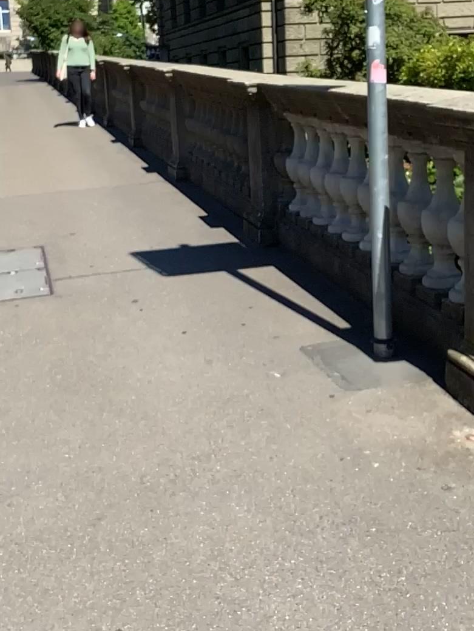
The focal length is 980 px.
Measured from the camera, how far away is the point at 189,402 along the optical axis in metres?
3.72

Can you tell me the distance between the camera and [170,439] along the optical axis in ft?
11.2

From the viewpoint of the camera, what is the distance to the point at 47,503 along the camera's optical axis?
302 centimetres

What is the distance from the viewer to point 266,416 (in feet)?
11.7

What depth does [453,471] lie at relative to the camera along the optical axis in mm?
3050

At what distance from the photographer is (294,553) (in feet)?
8.73

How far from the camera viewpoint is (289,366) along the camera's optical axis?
4.06m

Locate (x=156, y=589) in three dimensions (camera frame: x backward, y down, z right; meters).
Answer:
(-2.54, 0.69, -0.20)

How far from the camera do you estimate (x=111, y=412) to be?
3666mm

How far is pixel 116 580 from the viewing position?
2.59 metres
